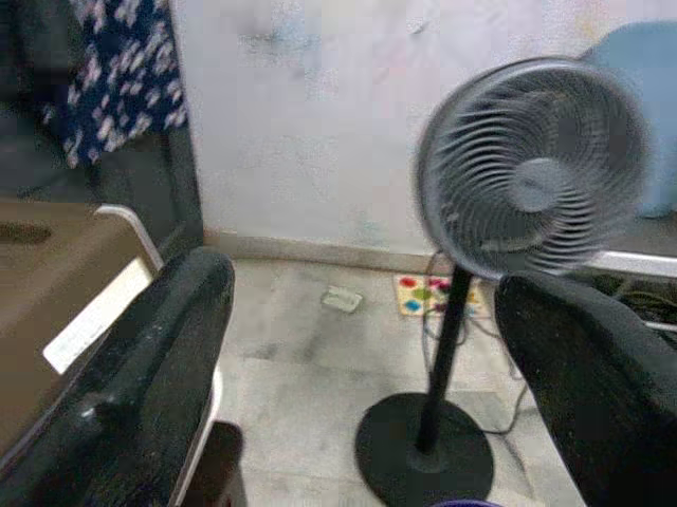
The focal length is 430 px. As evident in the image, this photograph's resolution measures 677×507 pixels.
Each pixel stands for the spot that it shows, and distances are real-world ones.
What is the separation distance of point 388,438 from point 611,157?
0.672 meters

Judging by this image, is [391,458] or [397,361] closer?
[391,458]

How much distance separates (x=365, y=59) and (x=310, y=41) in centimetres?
14.8

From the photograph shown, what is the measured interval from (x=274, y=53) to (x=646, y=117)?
3.030ft

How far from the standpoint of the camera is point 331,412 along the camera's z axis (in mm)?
949

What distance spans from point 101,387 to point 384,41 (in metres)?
1.172

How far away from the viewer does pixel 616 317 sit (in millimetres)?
71

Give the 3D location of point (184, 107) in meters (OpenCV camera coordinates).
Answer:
(-0.367, -0.349, 1.008)

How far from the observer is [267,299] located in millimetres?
1247

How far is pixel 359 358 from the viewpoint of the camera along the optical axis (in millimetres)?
1081

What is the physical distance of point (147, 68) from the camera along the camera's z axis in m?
0.909

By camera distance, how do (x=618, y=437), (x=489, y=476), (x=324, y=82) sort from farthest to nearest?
(x=324, y=82) > (x=489, y=476) > (x=618, y=437)

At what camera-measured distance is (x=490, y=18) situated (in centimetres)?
102.1

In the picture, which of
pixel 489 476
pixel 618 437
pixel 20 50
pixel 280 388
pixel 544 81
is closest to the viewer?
pixel 618 437

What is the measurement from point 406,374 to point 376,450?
0.226m

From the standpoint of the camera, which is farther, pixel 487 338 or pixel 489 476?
pixel 487 338

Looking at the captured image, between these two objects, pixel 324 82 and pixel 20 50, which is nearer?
pixel 20 50

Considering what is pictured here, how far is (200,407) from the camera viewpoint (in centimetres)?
8.3

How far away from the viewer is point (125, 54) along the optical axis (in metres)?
0.871

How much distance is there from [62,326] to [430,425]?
0.731 metres

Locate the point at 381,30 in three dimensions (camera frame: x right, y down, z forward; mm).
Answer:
(102, -562, 1064)

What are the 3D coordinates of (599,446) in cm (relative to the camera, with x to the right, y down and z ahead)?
(4.1, 3.1, 6.8)

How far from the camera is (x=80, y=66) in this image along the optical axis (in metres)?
0.681
